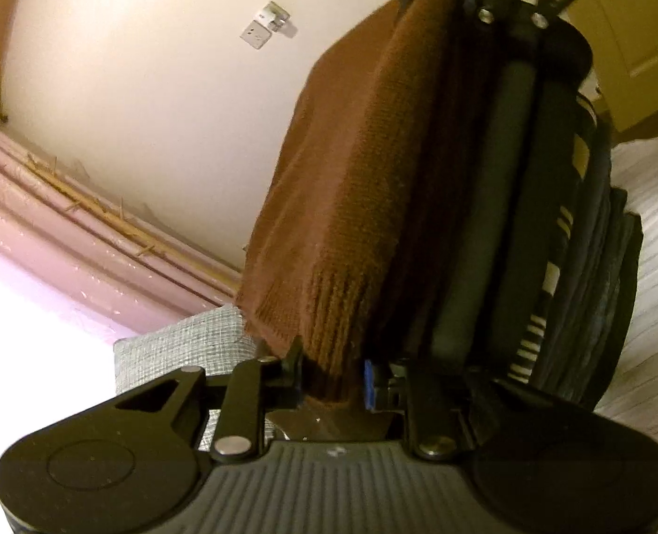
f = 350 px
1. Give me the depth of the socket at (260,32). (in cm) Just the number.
95.0
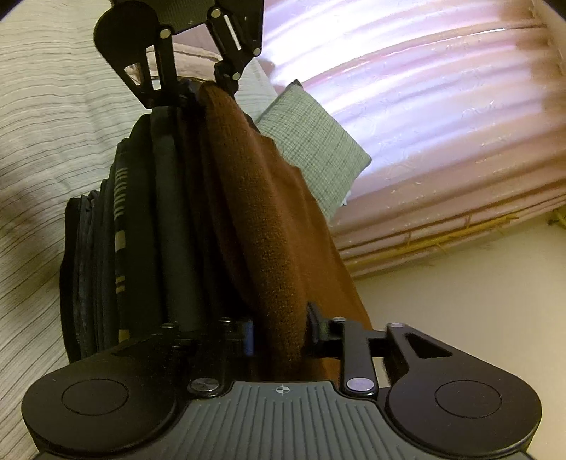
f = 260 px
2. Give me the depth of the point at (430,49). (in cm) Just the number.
110.5
